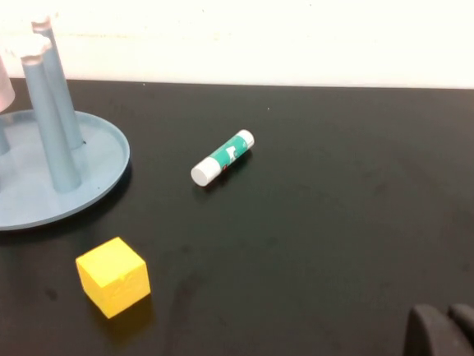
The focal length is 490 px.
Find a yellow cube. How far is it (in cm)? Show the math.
Position in the image: (112, 271)
Edges: (97, 247), (132, 304)
Apparent size = sqrt((132 - 97)^2 + (304 - 247)^2) = 67 px
Physical size: about 4.7 cm
Depth = focal length * physical size / apparent size = 490 * 4.7 / 67 = 34.4 cm
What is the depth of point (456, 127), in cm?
55.9
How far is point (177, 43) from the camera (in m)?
0.617
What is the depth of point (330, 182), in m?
0.475
